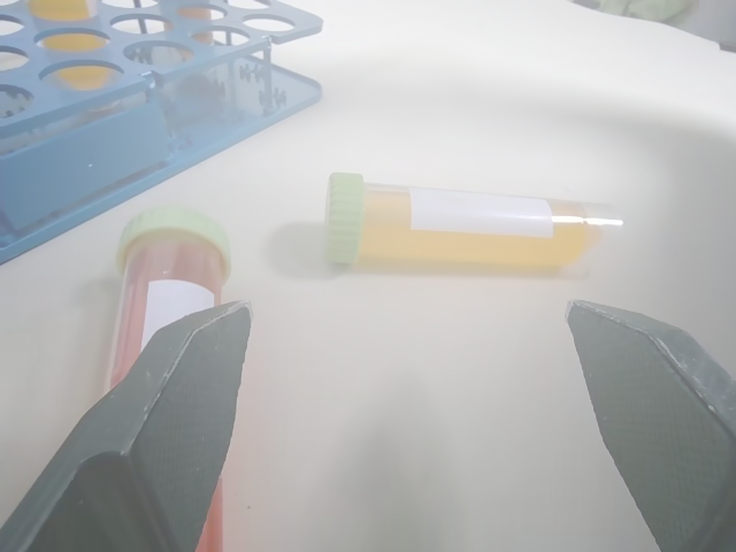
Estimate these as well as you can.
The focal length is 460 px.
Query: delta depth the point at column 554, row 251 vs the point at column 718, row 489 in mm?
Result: 118mm
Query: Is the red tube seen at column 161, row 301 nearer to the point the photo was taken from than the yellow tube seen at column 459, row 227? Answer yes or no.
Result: yes
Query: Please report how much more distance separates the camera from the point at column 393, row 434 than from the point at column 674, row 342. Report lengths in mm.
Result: 58mm
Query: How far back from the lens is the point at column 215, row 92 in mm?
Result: 256mm
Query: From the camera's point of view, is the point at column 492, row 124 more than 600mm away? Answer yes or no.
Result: no
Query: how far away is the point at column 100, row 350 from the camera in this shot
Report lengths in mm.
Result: 141mm
